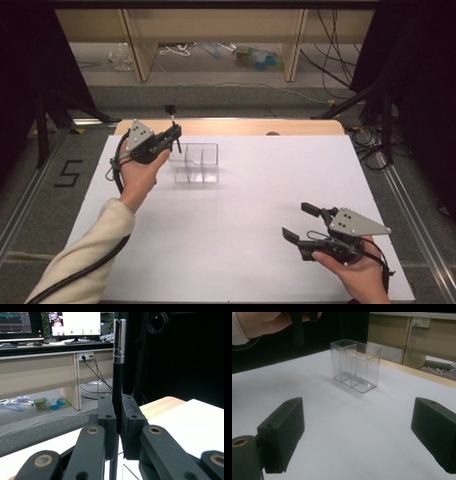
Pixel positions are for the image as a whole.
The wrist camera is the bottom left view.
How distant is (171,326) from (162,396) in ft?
1.844

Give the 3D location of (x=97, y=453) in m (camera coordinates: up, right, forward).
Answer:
(-0.021, -0.006, 0.056)

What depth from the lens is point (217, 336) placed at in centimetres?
94.3

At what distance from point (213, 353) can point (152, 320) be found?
51.8 centimetres

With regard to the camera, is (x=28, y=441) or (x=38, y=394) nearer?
(x=28, y=441)

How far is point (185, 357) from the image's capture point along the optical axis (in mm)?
1115

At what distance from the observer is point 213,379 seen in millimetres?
1013

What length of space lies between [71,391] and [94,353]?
1.707ft

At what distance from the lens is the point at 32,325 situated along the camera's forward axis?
1503mm

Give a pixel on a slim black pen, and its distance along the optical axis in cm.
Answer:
(118, 378), 9.5 cm

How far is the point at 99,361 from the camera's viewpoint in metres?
1.673

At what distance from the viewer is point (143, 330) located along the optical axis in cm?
128.7

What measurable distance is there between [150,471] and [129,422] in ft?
0.081

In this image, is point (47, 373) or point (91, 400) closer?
point (47, 373)

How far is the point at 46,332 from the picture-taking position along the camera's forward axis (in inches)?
65.05

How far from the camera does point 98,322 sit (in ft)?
5.836

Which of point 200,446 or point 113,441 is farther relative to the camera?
point 200,446

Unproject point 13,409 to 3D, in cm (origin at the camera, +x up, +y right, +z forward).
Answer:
(-16.6, -118.8, 175.0)
